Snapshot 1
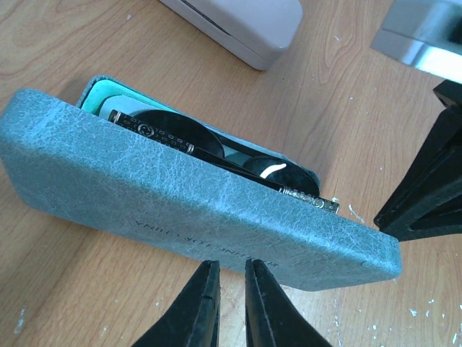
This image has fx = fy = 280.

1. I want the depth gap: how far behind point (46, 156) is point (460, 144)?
Approximately 6.6 cm.
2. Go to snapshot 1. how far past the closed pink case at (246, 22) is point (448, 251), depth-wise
Approximately 7.0 cm.
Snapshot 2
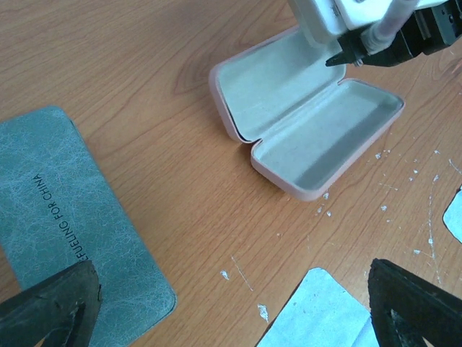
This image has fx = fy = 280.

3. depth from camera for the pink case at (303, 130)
Approximately 26.5 cm.
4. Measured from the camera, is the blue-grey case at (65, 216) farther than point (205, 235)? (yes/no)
No.
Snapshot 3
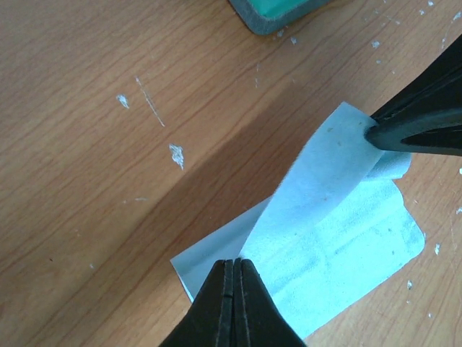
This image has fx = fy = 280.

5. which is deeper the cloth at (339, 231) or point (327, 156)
The cloth at (339, 231).
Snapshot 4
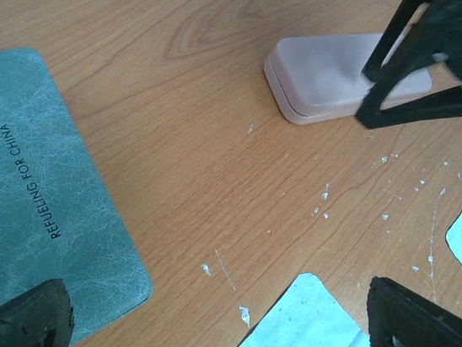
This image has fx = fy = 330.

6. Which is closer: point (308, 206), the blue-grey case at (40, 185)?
The blue-grey case at (40, 185).
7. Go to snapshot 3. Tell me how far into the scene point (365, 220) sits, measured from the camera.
Approximately 16.1 cm.
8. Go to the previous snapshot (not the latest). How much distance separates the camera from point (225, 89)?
Approximately 15.6 cm.
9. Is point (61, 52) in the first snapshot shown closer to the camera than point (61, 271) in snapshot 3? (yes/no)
No.
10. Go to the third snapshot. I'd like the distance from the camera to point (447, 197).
Approximately 18.0 cm.
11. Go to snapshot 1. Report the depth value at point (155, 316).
Approximately 14.8 cm.
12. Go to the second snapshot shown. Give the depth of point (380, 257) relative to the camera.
Approximately 24.2 cm.
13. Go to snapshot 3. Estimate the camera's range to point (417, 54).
Approximately 19.3 cm.
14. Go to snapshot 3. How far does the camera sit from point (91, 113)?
Approximately 13.7 cm.
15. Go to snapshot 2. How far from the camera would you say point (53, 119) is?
Approximately 19.0 cm.
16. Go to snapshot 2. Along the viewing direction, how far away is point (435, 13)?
Approximately 16.7 cm.
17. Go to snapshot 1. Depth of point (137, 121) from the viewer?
Approximately 14.3 cm.
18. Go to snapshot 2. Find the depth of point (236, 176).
Approximately 24.3 cm.
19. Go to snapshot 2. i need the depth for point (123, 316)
Approximately 15.6 cm.
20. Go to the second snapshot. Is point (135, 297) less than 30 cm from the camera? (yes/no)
Yes.
